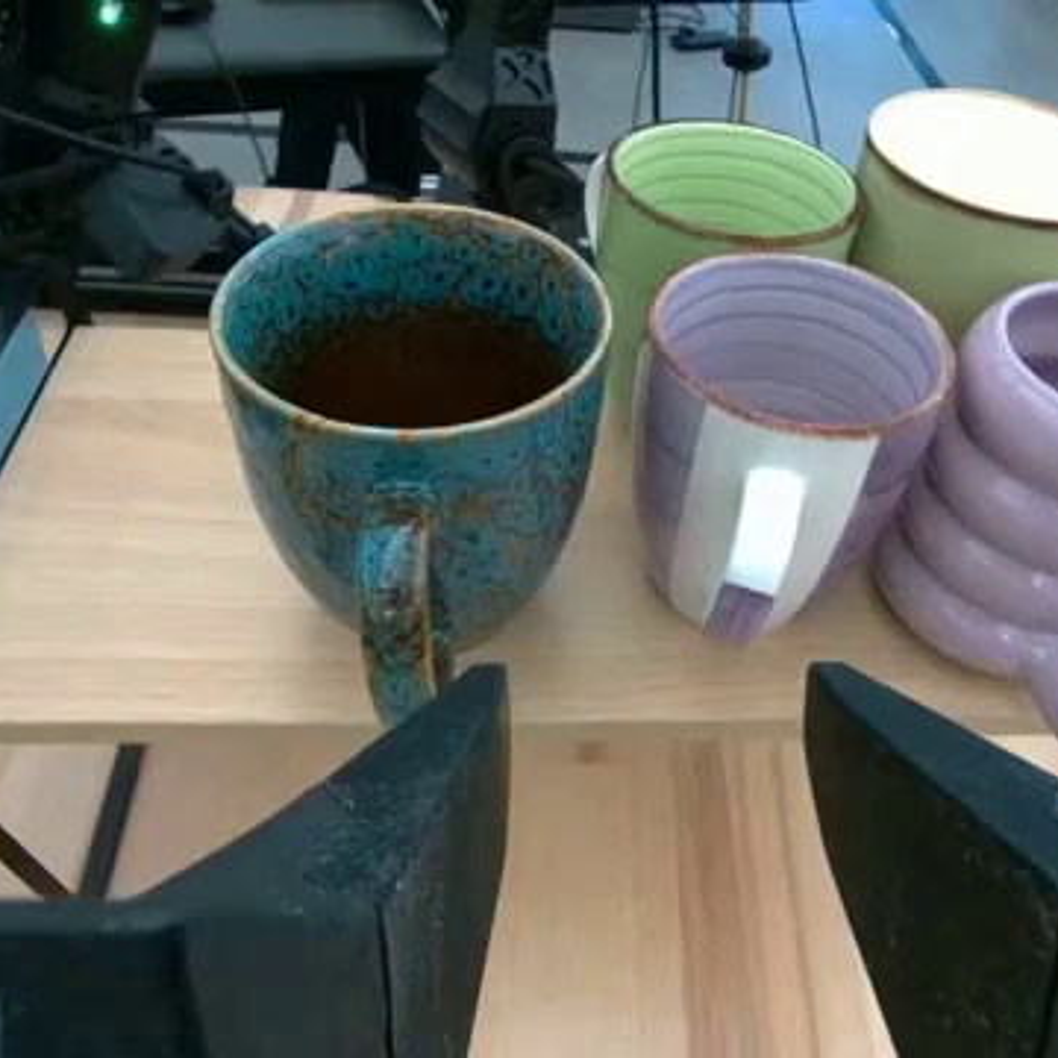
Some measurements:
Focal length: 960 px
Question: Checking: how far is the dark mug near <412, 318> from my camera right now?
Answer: About 0.278 metres

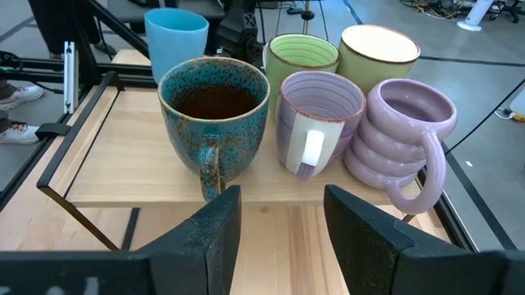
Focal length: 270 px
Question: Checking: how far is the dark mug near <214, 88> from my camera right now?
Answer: About 0.277 metres

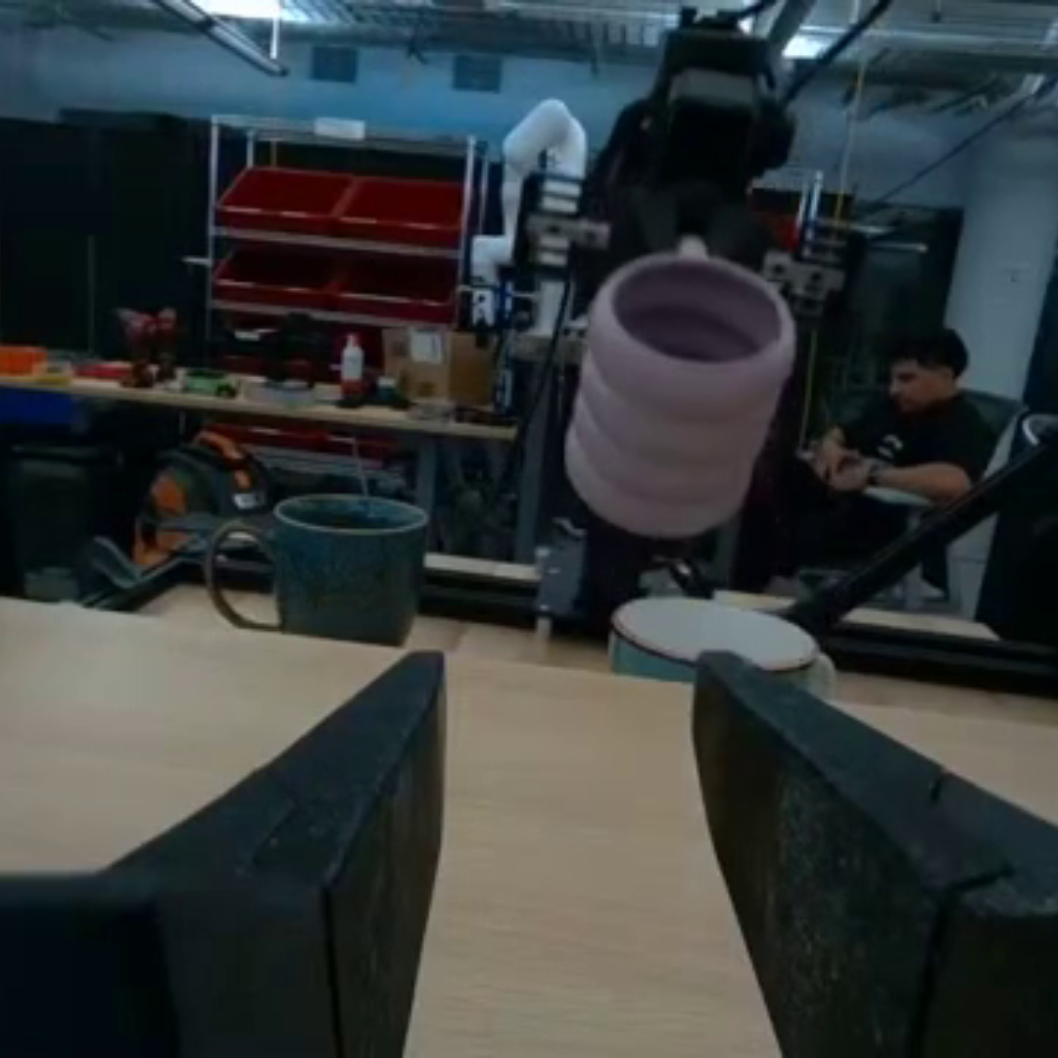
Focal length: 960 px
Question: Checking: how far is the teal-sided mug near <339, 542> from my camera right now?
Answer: About 0.615 metres

